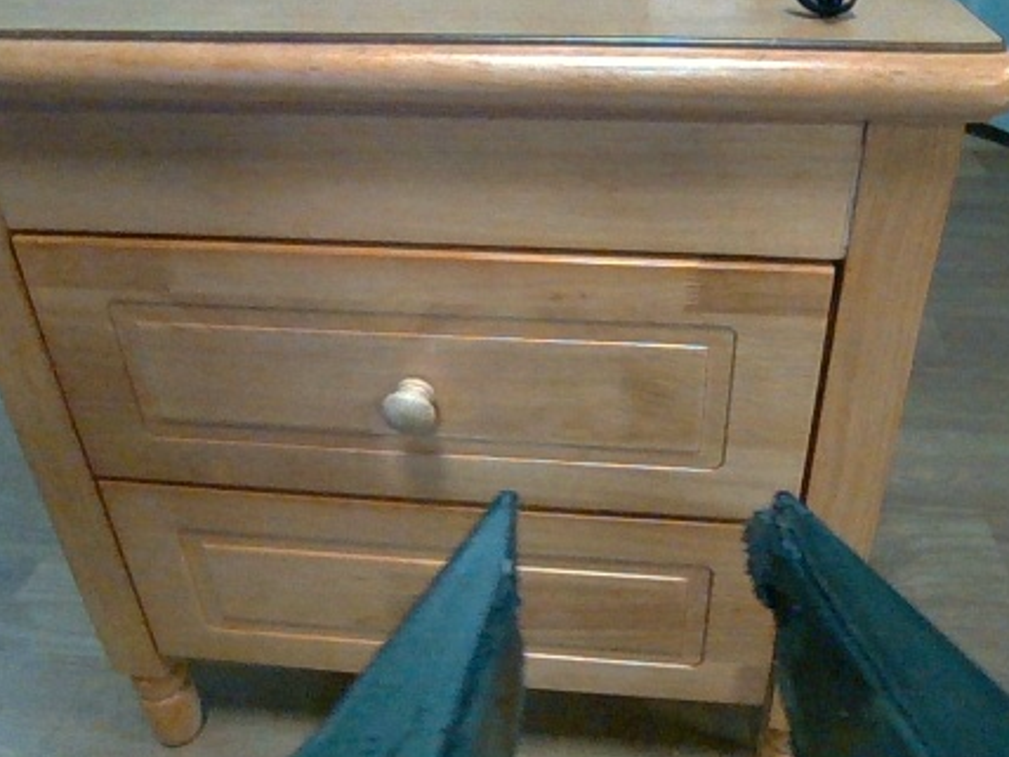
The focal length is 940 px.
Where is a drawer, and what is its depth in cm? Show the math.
Pixel: (602, 385)
Edges: (55, 364), (814, 392)
Apparent size = √((814 − 55)² + (392 − 364)²) = 760 px
True size ≈ 36.3 cm
Depth = focal length × true size / apparent size = 940 × 36.3 / 760 = 44.9 cm
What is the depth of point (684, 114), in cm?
35.3
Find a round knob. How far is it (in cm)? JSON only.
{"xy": [409, 409], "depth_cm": 42.4}
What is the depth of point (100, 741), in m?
0.641
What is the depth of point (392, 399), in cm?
42.4
